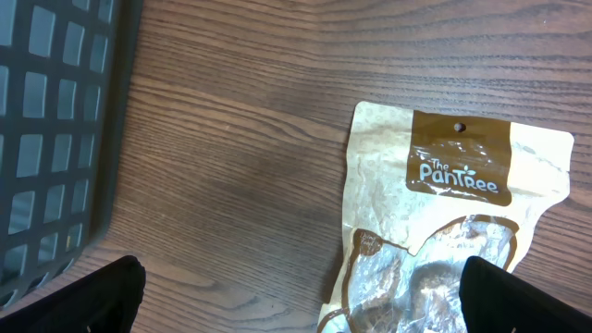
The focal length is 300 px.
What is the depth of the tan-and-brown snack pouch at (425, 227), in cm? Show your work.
Physical size ≈ 13.8 cm
Edges: (342, 214), (529, 245)
Size in pixels = sqrt((529 - 342)^2 + (245 - 214)^2) = 190 px
Distance = focal length * physical size / size in pixels = 300 * 13.8 / 190 = 21.8 cm
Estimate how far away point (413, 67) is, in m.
0.230
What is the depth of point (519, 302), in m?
0.064
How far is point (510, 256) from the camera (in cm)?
21.5
